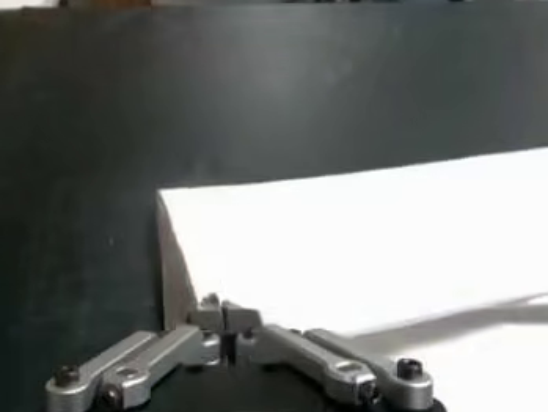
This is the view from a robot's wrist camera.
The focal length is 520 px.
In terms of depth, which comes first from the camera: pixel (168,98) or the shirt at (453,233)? The shirt at (453,233).
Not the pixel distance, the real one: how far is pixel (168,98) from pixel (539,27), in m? About 0.421 m.
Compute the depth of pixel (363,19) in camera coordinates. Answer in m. About 0.571 m.
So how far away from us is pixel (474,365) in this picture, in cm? About 26.6 cm.
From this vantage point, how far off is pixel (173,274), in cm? About 27.7 cm.
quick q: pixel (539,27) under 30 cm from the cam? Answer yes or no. No.
